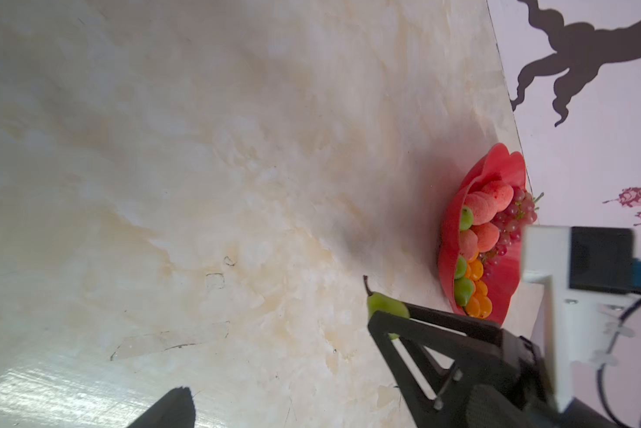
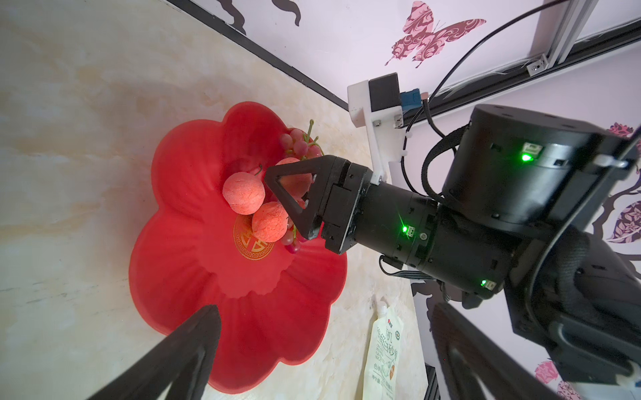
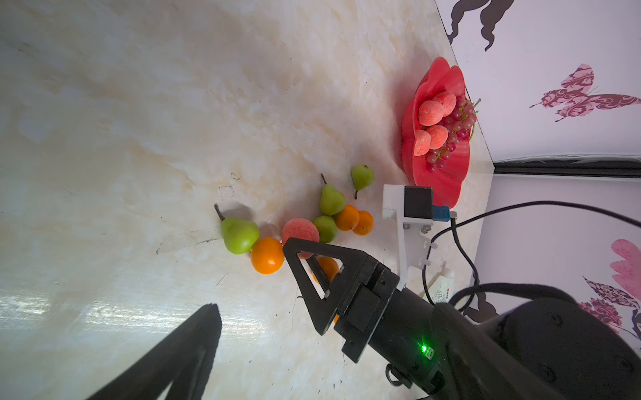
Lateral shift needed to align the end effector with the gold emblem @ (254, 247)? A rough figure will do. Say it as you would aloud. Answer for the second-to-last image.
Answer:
left eight centimetres
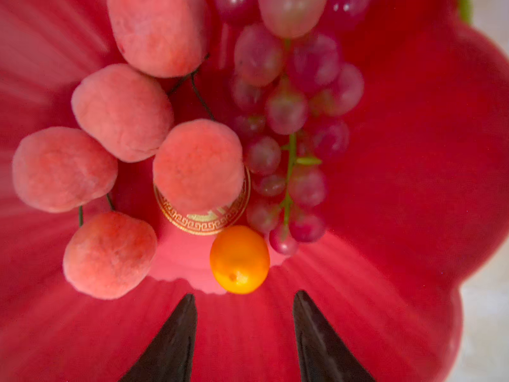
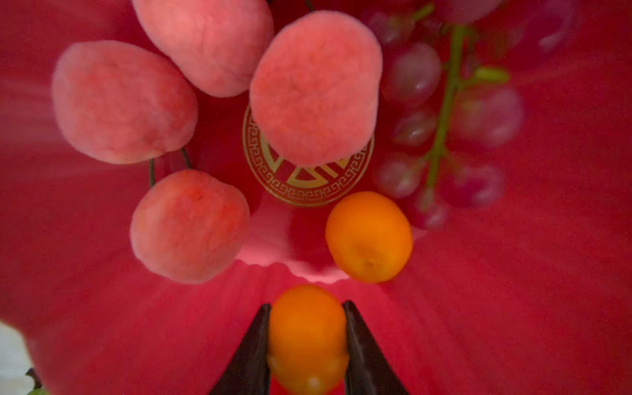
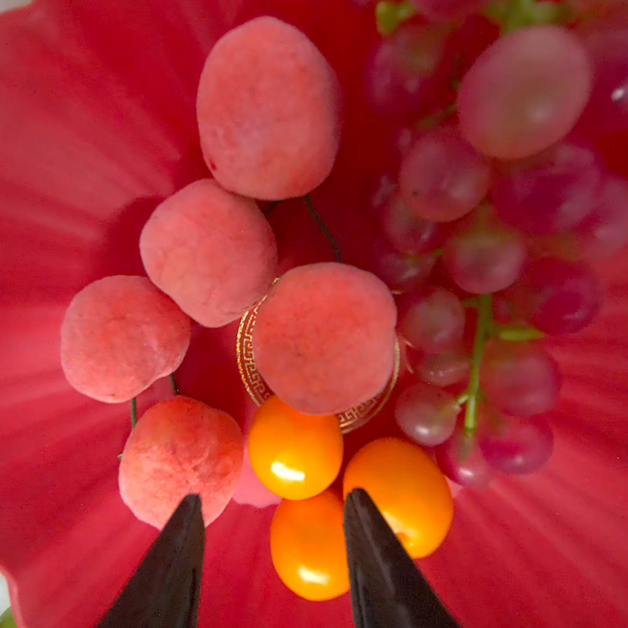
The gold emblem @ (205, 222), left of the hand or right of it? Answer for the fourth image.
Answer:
left
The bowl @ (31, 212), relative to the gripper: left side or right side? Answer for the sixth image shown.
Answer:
left
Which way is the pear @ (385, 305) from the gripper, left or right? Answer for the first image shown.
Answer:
right
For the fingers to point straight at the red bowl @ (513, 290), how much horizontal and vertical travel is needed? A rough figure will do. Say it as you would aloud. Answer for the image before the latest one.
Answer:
right seven centimetres; up two centimetres
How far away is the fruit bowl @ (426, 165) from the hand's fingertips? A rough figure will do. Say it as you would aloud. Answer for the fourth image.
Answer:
nine centimetres
